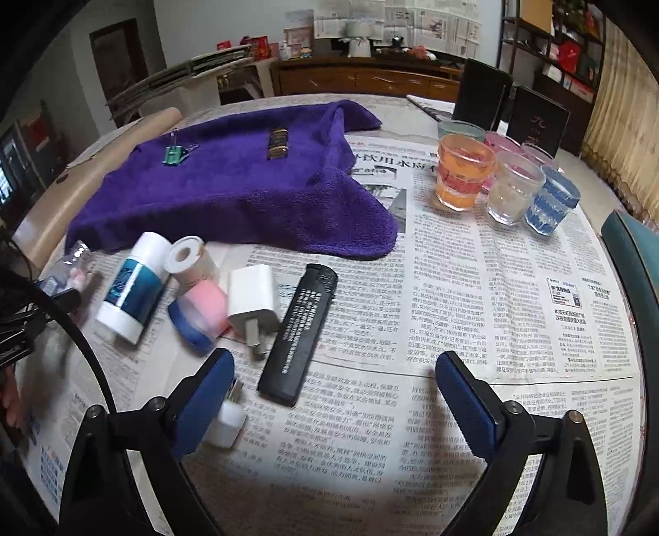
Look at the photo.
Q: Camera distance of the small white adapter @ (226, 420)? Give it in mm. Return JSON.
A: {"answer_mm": 93}
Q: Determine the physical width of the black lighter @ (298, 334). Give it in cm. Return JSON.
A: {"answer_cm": 2}
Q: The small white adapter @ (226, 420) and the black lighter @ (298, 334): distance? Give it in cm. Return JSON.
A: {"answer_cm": 6}
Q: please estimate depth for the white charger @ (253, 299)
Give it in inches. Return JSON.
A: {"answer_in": 5}
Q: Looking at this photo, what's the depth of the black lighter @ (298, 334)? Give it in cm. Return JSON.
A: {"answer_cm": 13}
